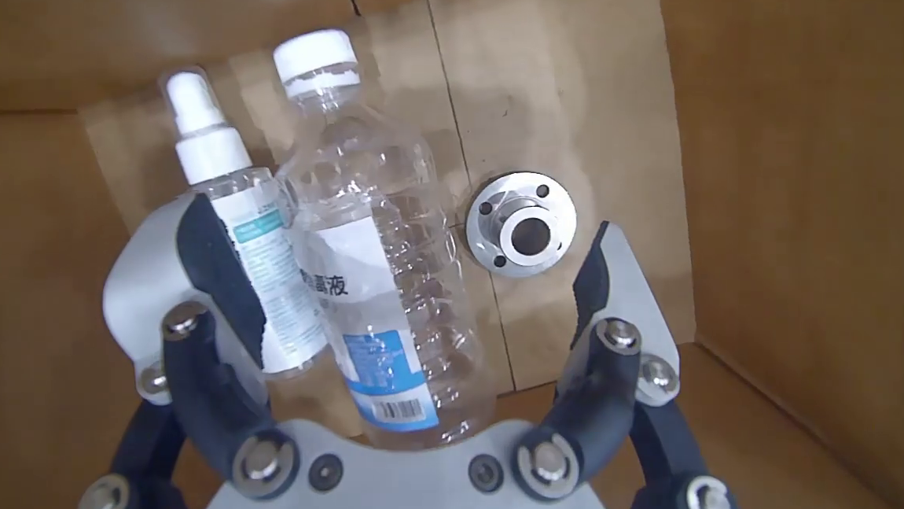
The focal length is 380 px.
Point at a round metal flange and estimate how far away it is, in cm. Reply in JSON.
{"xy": [523, 219], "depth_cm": 18.2}
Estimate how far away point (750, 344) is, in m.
0.180
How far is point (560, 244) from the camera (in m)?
0.189
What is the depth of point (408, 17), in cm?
17.8
